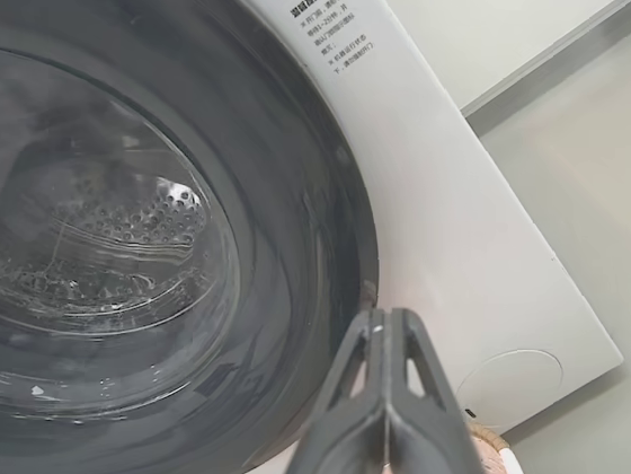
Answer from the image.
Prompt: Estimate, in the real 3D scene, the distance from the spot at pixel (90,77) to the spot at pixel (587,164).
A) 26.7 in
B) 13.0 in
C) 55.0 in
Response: A

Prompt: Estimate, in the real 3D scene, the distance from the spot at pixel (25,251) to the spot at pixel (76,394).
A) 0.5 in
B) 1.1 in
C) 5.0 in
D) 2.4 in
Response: C

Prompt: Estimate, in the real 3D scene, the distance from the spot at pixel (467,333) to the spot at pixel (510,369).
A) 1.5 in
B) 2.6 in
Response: B

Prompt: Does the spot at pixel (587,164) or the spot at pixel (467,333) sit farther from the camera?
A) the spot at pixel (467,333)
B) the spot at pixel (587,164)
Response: B

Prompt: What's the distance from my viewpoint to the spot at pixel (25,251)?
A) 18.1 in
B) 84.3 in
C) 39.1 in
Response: A

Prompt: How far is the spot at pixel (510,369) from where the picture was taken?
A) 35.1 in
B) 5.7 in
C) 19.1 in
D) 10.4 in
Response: C

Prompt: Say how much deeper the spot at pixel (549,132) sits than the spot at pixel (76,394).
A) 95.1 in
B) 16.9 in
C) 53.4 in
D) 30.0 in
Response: B

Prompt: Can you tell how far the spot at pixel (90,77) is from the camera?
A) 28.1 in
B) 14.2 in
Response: B

